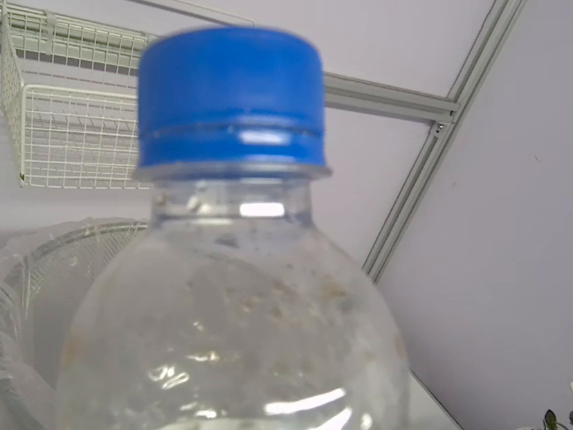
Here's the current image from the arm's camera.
<question>Which one is closer up, the point at 529,17 or the point at 87,63?
A. the point at 529,17 B. the point at 87,63</question>
<answer>B</answer>
<question>Does the point at 121,81 appear deeper in the image than the point at 513,4?
A. No B. Yes</question>
<answer>A</answer>
<question>At what distance from the camera does the point at 292,160 appear?
A. 212 millimetres B. 119 millimetres C. 66 millimetres D. 37 millimetres</question>
<answer>C</answer>
<question>Could you estimate how far the point at 470,407 is from the camera?
A. 383 millimetres B. 835 millimetres</question>
<answer>B</answer>
